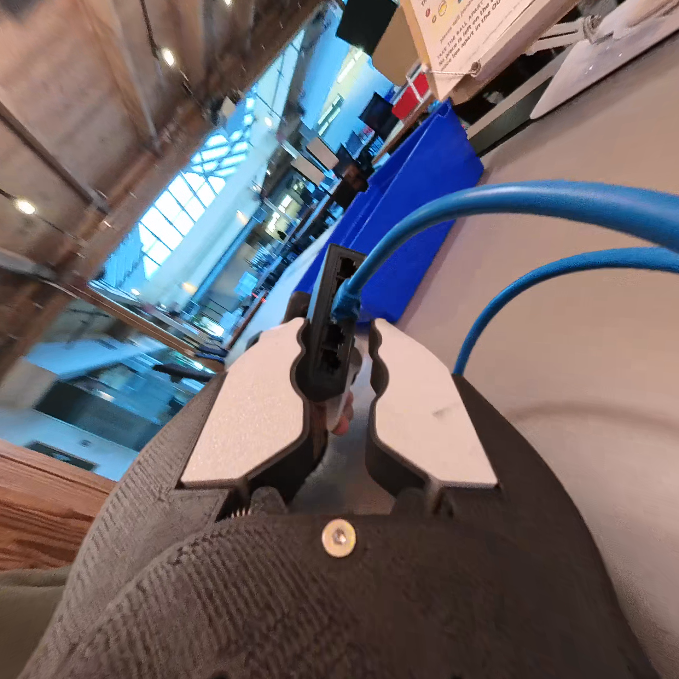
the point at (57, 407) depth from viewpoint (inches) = 176
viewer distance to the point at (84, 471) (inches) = 28
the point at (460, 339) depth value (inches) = 10
